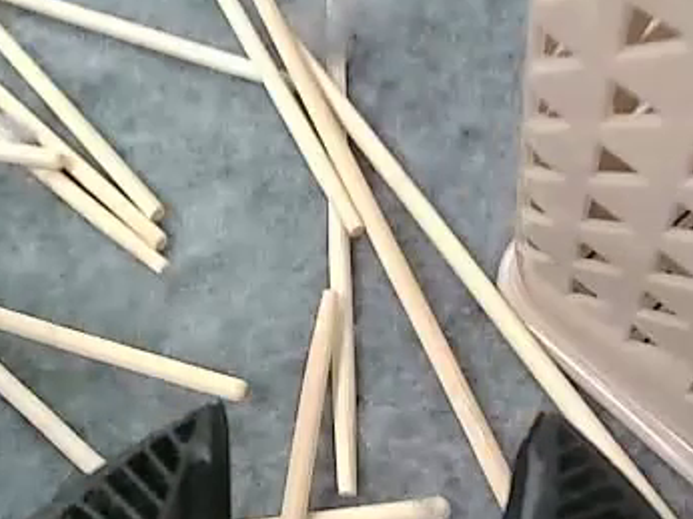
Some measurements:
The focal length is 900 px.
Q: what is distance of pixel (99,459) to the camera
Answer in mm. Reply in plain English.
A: In camera coordinates, pixel (99,459) has a depth of 219 millimeters.
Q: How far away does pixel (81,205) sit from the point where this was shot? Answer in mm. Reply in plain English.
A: From where the picture was taken, pixel (81,205) is about 258 millimeters away.
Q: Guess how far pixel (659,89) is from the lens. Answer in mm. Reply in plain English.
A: From where the picture was taken, pixel (659,89) is about 134 millimeters away.
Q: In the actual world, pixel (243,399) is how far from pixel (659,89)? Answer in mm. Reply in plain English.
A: Pixel (243,399) and pixel (659,89) are 129 millimeters apart.
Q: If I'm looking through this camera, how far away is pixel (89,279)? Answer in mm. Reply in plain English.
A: In camera coordinates, pixel (89,279) has a depth of 247 millimeters.
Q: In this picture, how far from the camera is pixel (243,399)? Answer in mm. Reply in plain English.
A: In this image, the depth of pixel (243,399) is roughly 225 millimeters.
